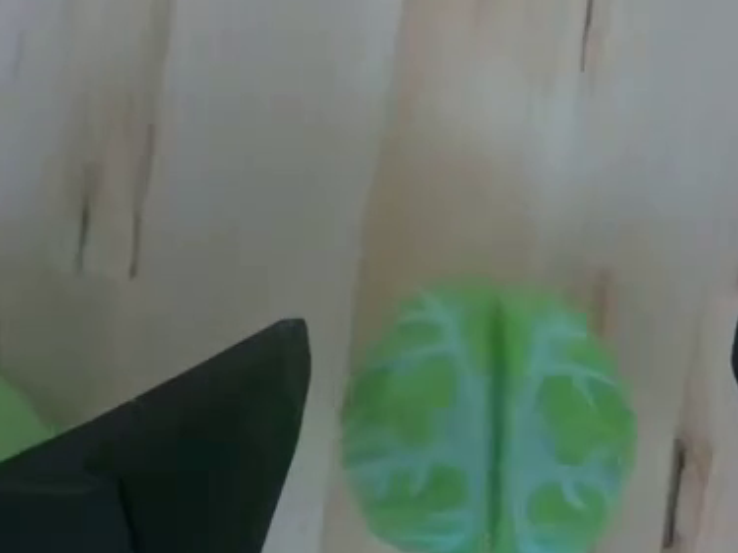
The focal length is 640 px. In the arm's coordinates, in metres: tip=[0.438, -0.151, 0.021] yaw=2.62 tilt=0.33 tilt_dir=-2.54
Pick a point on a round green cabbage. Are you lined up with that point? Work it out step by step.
Round green cabbage: pixel (489, 422)
Going straight down, the gripper lands at: (525, 339)
Error right in the picture ≈ -0.007 m
Error up in the picture ≈ -0.011 m
Picture right, in the arm's axes = (cos(yaw), sin(yaw)) = (cos(2.62), sin(2.62)) = (-0.867, 0.498)
Picture up, in the arm's axes = (-sin(yaw), cos(yaw)) = (-0.498, -0.867)
Move = error right × picture right + error up × picture up = -0.007 × (-0.867, 0.498) + (-0.011) × (-0.498, -0.867) = (0.012, 0.006) m
Goal = tip + move = (0.438, -0.151) + (0.012, 0.006) = (0.450, -0.145) m
Distance to move = √(0.012² + 0.006²) = 0.013 m
Lined up (within 0.02 m)? 0.013 < 0.02, so yes
